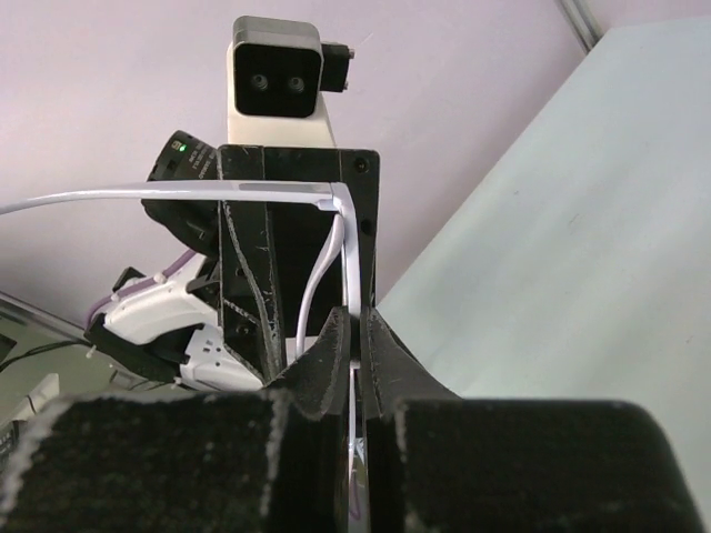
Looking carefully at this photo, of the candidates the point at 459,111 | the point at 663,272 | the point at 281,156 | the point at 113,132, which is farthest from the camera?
the point at 459,111

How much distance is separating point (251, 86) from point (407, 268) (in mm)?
726

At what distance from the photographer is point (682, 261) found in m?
0.487

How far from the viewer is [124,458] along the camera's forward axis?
32mm

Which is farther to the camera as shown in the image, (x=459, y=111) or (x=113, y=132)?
(x=459, y=111)

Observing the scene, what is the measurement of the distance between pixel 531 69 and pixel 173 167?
79.8 cm

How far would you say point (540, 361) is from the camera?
550mm

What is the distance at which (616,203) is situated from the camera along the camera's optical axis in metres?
0.593

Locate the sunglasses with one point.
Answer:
(351, 250)

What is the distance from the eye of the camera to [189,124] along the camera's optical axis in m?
0.697

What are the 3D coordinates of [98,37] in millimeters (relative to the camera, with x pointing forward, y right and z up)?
(617, -377, 334)

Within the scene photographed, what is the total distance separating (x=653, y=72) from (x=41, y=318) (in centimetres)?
104.1

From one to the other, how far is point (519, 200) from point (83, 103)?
0.702 metres

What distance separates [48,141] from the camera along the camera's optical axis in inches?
25.29

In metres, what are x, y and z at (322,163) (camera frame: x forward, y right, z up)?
(0.217, -0.019, 0.053)

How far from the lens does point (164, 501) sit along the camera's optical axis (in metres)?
0.030

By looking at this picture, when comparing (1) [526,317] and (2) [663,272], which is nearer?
(2) [663,272]

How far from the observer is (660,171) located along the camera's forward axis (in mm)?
569
